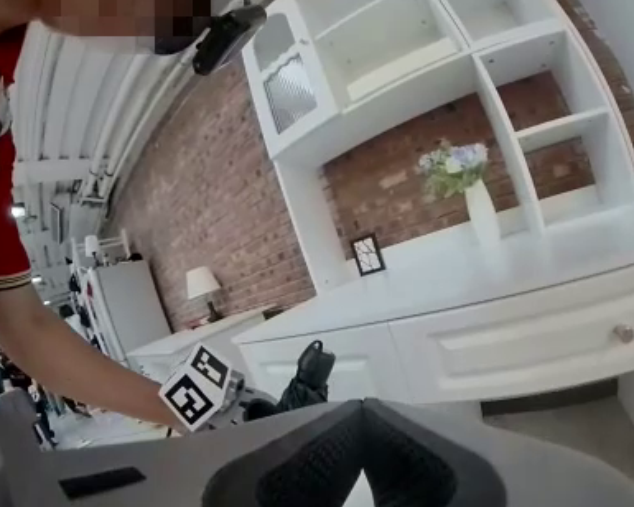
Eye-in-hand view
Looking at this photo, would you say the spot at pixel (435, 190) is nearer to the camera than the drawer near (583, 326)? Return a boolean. false
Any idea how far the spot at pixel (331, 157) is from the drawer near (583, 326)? approx. 100.5 cm
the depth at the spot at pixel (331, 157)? approx. 102.6 cm
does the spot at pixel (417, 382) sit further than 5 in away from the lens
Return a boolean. true
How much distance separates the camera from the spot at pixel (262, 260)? approx. 147.4 cm
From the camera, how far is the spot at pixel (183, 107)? approx. 178.0 cm
